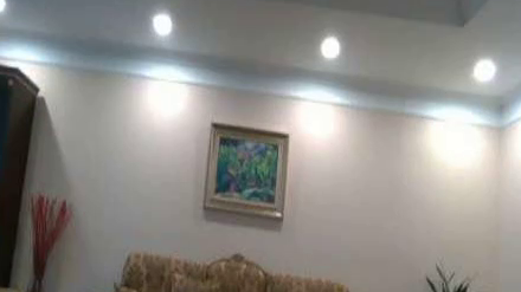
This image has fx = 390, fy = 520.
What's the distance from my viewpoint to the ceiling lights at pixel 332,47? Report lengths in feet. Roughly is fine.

About 11 feet.

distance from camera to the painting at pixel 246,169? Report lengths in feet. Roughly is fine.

Close to 13 feet.

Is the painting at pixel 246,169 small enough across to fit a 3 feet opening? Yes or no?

Yes.

